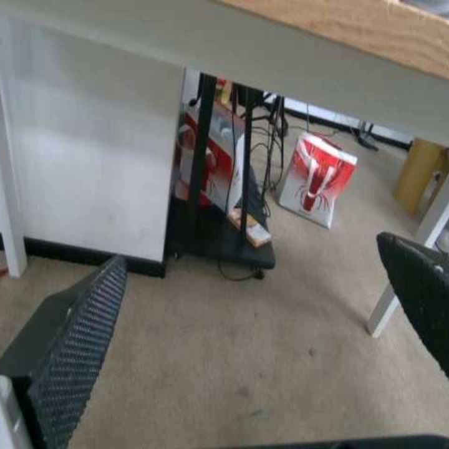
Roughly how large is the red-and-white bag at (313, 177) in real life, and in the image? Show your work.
True size ≈ 26.7 cm
Edges: (288, 167), (342, 189)
Size in the image = √((342 − 288)² + (189 − 167)²) = 58 px
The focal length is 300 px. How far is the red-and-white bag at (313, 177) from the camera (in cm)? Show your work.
Distance = focal length × true size ÷ size in the image = 300 × 26.7 ÷ 58 = 138.1 cm
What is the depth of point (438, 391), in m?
0.982
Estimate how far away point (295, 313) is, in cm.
106.7
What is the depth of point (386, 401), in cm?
91.0
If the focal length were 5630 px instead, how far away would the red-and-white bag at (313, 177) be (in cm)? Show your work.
Distance = focal length × true size ÷ size in the image = 5630 × 26.7 ÷ 58 = 2591.7 cm
